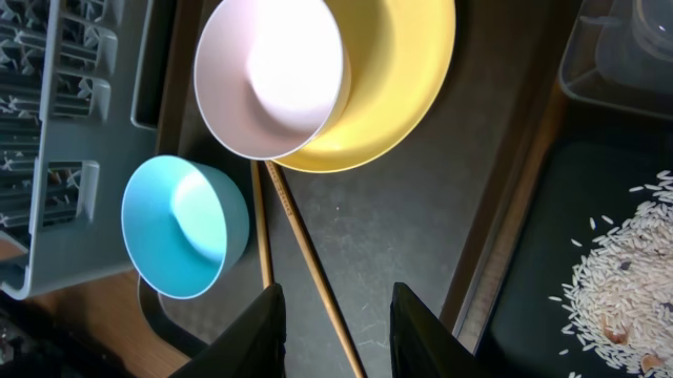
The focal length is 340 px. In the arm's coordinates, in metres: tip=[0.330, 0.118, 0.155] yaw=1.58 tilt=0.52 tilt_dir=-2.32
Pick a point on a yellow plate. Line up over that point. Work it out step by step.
Yellow plate: pixel (398, 32)
Spot straight below the gripper: (421, 219)
Error right in the image ≈ -0.019 m
Error up in the image ≈ 0.131 m
Image right, in the arm's axes = (cos(yaw), sin(yaw)) = (cos(1.58), sin(1.58)) = (-0.009, 1.000)
Image up, in the arm's axes = (-sin(yaw), cos(yaw)) = (-1.000, -0.009)
Move = error right × image right + error up × image up = -0.019 × (-0.009, 1.000) + 0.131 × (-1.000, -0.009) = (-0.131, -0.020) m
Target = tip + move = (0.330, 0.118) + (-0.131, -0.020) = (0.199, 0.098) m
Length of the move = √((-0.131)² + (-0.020)²) = 0.133 m
Lined up already (within 0.02 m)? 0.133 ≥ 0.02, so no
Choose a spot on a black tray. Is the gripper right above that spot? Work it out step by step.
Black tray: pixel (611, 158)
Spot straight below the gripper: (421, 219)
Error right in the image ≈ 0.108 m
Error up in the image ≈ 0.044 m
Image right, in the arm's axes = (cos(yaw), sin(yaw)) = (cos(1.58), sin(1.58)) = (-0.009, 1.000)
Image up, in the arm's axes = (-sin(yaw), cos(yaw)) = (-1.000, -0.009)
Move = error right × image right + error up × image up = 0.108 × (-0.009, 1.000) + 0.044 × (-1.000, -0.009) = (-0.045, 0.108) m
Target = tip + move = (0.330, 0.118) + (-0.045, 0.108) = (0.285, 0.226) m
Length of the move = √((-0.045)² + 0.108²) = 0.117 m
Lined up (within 0.02 m)? 0.117 ≥ 0.02, so no
